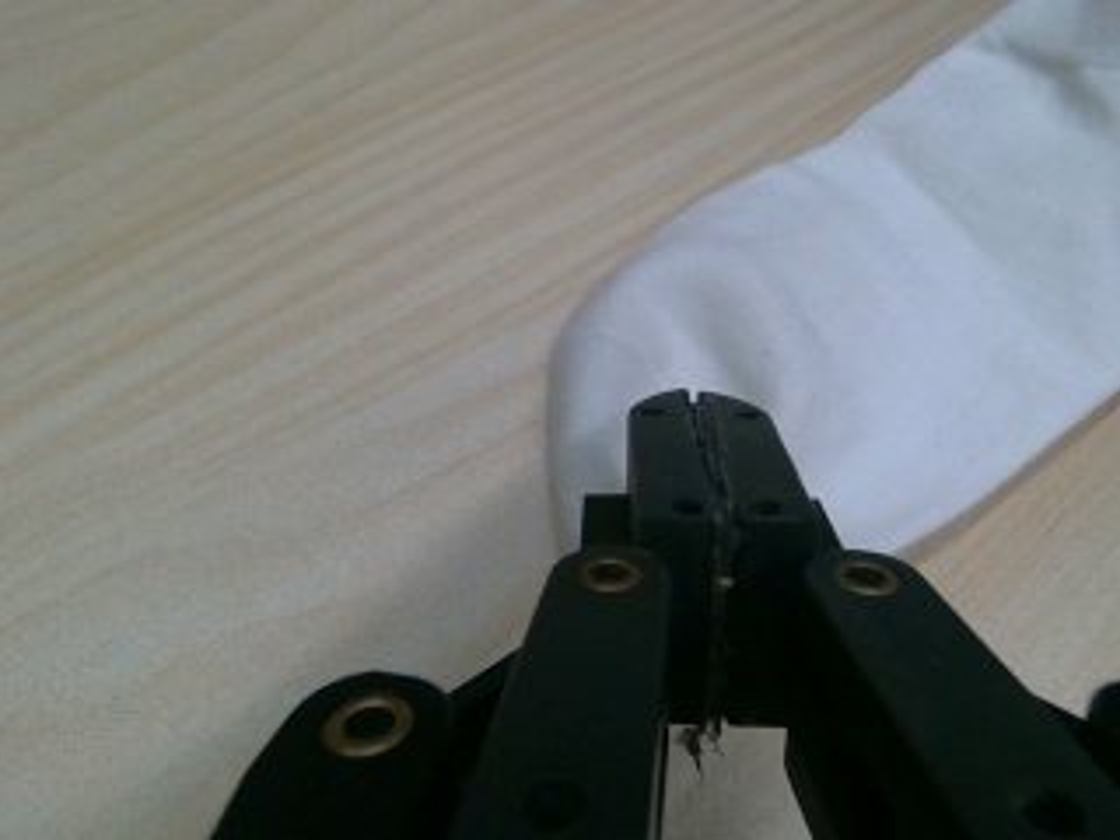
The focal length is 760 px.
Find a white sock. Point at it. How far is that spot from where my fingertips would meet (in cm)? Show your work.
Where the fingertips would meet: at (695, 470), depth ≈ 11.4 cm
White sock: at (922, 288), depth ≈ 15.0 cm
Forward = object depth - fingertip depth = 15.0 - 11.4 = 3.6 cm
Right of the fingertips ≈ 4.8 cm
Down from the fingertips ≈ -3.4 cm
Straight-line distance = √(forward² + right² + down²) = √(3.6² + 4.8² + (-3.4)²) = 6.9 cm
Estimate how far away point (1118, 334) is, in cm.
15.8
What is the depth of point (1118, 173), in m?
0.174
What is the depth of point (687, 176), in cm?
16.6
